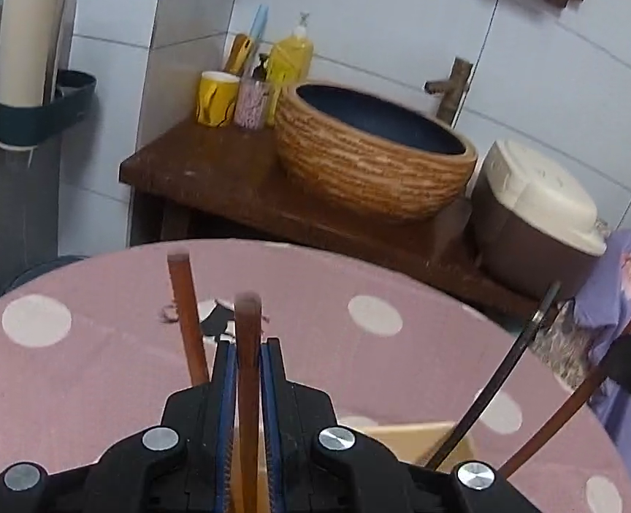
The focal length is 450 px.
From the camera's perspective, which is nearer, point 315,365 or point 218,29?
point 315,365

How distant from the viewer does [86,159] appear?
29.23 inches

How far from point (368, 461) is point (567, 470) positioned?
480mm

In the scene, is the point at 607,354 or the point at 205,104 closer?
the point at 607,354

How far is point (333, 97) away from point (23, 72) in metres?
0.610

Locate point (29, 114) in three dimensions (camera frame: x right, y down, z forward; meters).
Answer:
(-0.374, -0.189, 0.483)

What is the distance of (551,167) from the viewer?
0.700 m

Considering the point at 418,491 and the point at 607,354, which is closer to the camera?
the point at 418,491

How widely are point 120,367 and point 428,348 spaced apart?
1.125 feet

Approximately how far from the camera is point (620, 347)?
0.126m

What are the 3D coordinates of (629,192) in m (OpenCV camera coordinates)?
(0.893, -0.163, 1.025)

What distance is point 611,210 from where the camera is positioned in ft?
3.489

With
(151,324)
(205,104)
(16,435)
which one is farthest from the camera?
(205,104)

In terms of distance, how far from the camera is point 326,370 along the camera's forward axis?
1.446 ft

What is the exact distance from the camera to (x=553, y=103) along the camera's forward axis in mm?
950

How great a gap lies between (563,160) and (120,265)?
1.061 m

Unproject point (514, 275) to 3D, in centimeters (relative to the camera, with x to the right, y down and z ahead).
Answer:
(32.3, 3.2, 67.4)

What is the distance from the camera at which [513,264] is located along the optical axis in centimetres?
66.3

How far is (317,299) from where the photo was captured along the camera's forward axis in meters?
0.529

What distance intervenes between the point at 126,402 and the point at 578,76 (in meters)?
1.137

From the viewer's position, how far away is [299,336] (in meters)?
0.468

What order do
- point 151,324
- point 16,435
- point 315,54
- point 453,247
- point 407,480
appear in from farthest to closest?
1. point 315,54
2. point 453,247
3. point 151,324
4. point 16,435
5. point 407,480

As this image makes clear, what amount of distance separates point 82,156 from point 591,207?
888 mm
